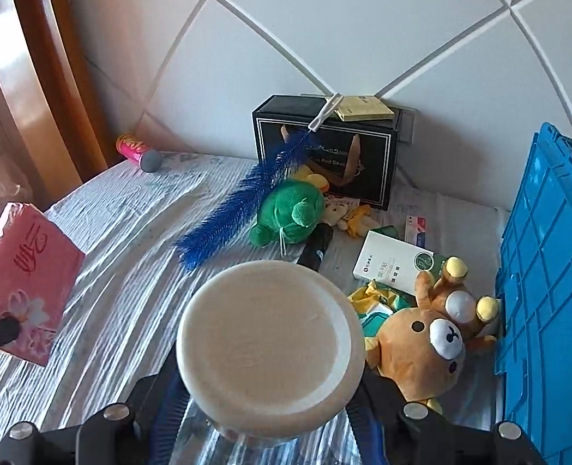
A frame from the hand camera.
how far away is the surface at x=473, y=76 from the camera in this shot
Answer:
52.0 cm
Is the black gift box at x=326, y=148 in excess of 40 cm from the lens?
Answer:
yes
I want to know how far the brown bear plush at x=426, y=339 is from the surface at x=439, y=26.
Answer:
53.6 cm
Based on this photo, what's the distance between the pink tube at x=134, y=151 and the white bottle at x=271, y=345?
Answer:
89.8 cm
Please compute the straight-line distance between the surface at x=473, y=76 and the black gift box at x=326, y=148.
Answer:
33.3 cm
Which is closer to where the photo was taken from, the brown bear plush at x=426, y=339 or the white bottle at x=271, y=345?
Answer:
the white bottle
